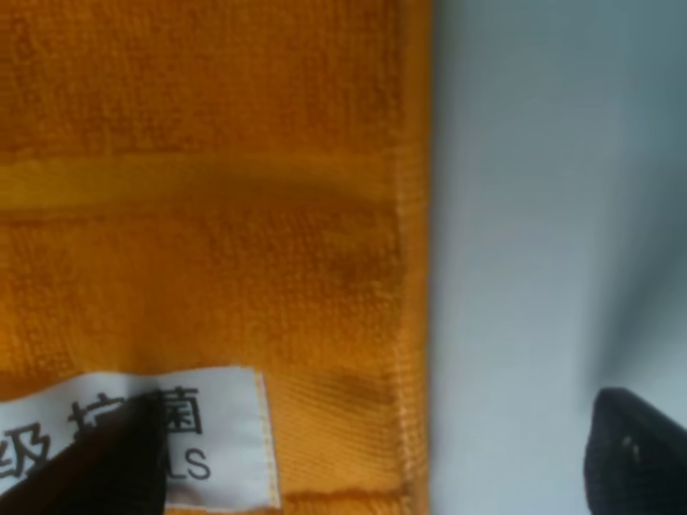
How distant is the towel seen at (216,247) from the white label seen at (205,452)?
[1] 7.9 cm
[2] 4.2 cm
2
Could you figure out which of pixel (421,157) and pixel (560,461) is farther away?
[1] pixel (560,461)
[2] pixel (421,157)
1
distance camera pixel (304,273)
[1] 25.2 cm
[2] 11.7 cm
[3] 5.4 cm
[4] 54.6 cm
2
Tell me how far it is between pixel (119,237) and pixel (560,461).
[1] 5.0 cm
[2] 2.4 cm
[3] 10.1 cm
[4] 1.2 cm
3
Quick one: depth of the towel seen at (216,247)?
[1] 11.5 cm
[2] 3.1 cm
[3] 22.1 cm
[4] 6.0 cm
1
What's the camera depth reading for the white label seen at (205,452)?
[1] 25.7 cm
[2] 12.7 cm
2
